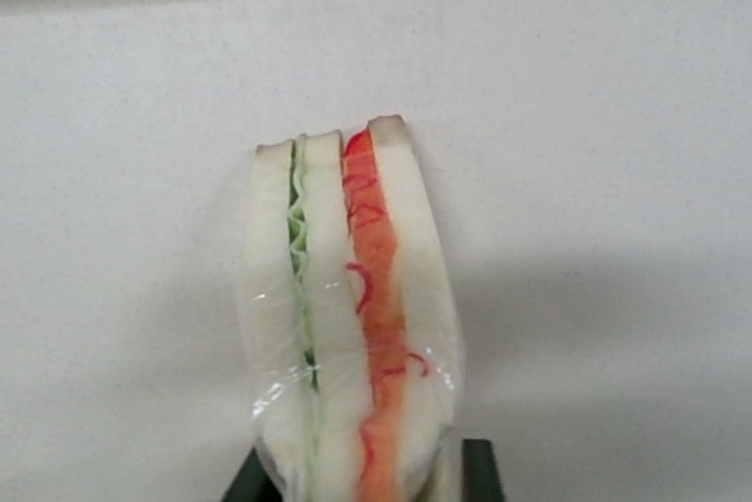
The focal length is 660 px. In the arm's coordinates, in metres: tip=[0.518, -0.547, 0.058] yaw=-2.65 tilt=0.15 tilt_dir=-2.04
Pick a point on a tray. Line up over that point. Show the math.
Tray: at (647, 114)
Where the gripper would land: (377, 472)
Error right in the picture ≈ 0.094 m
Error up in the picture ≈ 0.095 m
Picture right, in the arm's axes = (cos(yaw), sin(yaw)) = (cos(-2.65), sin(-2.65)) = (-0.882, -0.472)
Picture up, in the arm's axes = (-sin(yaw), cos(yaw)) = (0.472, -0.882)
Move = error right × picture right + error up × picture up = 0.094 × (-0.882, -0.472) + 0.095 × (0.472, -0.882) = (-0.038, -0.128) m
Goal = tip + move = (0.518, -0.547) + (-0.038, -0.128) = (0.480, -0.675) m
Distance to move = √((-0.038)² + (-0.128)²) = 0.134 m
Lined up before moving (within 0.02 m)? 0.134 ≥ 0.02, so no
